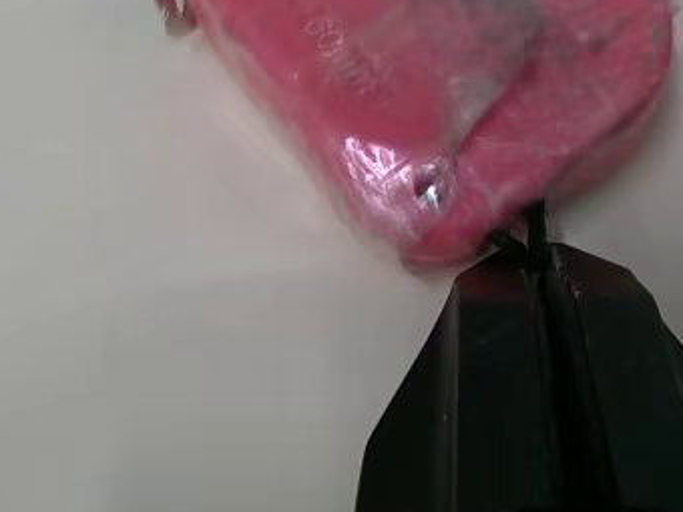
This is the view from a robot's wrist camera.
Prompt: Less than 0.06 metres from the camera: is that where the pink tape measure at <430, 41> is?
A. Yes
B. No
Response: B.

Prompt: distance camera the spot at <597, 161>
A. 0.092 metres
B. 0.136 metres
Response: A.

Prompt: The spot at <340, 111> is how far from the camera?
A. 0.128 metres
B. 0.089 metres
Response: B.

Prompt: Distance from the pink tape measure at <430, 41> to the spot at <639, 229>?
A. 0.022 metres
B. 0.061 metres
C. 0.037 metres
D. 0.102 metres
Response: C.

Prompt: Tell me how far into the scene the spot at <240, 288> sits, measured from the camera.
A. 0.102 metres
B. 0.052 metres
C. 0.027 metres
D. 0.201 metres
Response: A.

